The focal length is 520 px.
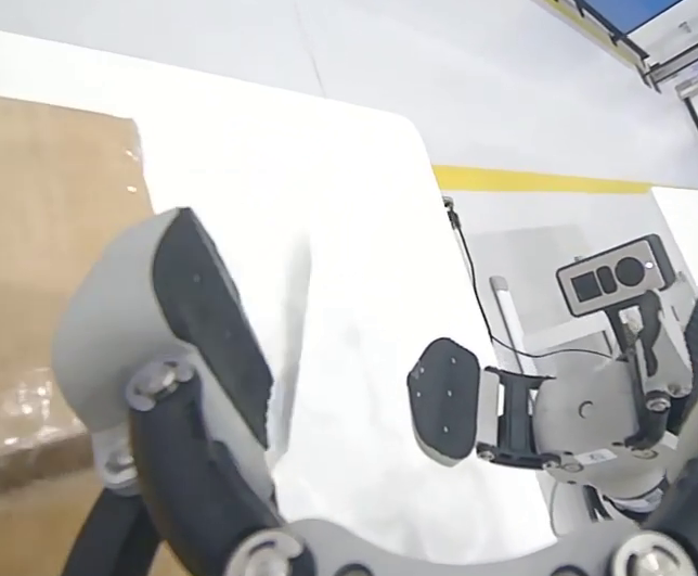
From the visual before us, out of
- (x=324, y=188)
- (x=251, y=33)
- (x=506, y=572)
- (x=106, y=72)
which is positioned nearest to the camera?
(x=506, y=572)

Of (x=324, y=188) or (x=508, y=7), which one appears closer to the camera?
(x=324, y=188)

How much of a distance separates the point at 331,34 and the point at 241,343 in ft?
5.645

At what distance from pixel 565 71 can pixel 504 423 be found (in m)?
3.293

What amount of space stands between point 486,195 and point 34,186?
1.898m

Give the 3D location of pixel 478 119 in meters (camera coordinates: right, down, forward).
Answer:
(0.542, -0.714, 2.095)

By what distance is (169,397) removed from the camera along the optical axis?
0.084m

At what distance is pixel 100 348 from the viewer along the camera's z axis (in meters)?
0.089

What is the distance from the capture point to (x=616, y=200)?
2834 millimetres

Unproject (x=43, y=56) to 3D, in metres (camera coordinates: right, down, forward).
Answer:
(-0.201, -0.152, 0.363)

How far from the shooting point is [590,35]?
3.522 meters

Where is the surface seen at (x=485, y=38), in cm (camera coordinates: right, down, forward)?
(65.2, -123.0, 236.6)

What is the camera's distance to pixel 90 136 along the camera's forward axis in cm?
20.3

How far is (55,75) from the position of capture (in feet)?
1.199

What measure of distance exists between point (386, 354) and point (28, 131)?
0.346 m

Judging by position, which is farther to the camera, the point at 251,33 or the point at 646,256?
the point at 251,33

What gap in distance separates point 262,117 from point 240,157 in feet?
0.172

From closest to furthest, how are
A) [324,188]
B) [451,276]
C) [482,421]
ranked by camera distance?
[482,421]
[324,188]
[451,276]

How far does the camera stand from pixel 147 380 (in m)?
0.086

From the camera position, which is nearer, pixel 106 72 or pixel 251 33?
pixel 106 72

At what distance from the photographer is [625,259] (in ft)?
0.956

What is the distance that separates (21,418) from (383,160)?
0.448 m

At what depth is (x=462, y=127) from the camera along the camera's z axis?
1978 mm
